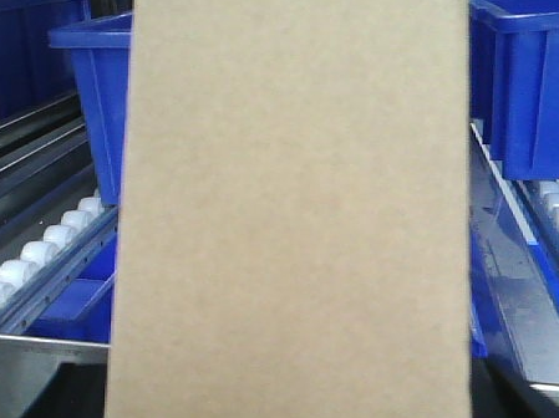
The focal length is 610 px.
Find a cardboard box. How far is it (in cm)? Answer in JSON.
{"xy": [289, 241], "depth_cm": 8.5}
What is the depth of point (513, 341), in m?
0.41
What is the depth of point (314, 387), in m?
0.09
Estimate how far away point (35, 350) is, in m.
0.39
